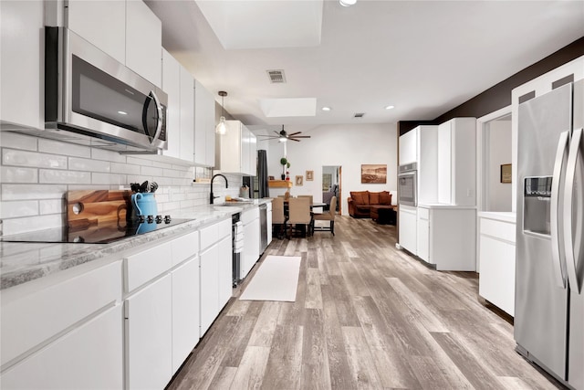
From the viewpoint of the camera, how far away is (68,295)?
82 cm

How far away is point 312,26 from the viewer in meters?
2.44

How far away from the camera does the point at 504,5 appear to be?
194 cm

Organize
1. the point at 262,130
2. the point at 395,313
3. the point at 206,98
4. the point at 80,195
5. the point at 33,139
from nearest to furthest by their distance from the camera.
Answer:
the point at 33,139 → the point at 80,195 → the point at 395,313 → the point at 206,98 → the point at 262,130

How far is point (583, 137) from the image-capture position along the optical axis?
1460 mm

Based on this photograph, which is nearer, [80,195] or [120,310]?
[120,310]

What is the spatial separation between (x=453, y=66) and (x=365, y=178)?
753 centimetres

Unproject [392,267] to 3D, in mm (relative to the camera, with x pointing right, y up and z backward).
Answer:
(1461, -1045, -3922)

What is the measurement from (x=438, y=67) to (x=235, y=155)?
2865 millimetres

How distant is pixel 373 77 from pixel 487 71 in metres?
1.25

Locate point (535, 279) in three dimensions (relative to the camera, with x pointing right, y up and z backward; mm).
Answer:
(1582, -552, -1761)

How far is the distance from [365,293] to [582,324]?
1.71 meters

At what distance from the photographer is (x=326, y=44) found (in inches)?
97.0

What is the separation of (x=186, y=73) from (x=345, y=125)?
8.54 metres

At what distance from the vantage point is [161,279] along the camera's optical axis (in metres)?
1.36

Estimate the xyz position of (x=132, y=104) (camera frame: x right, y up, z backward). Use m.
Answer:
(-0.93, 0.53, -1.58)

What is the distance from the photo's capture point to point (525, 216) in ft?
6.09

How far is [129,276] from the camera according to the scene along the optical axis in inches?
43.3

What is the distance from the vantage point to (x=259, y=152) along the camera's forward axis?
30.8ft

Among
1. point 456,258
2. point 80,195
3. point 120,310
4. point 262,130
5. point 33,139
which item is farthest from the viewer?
point 262,130

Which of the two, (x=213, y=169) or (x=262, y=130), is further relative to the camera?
(x=262, y=130)

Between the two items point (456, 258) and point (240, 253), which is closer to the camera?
point (240, 253)

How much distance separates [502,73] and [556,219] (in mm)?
2369
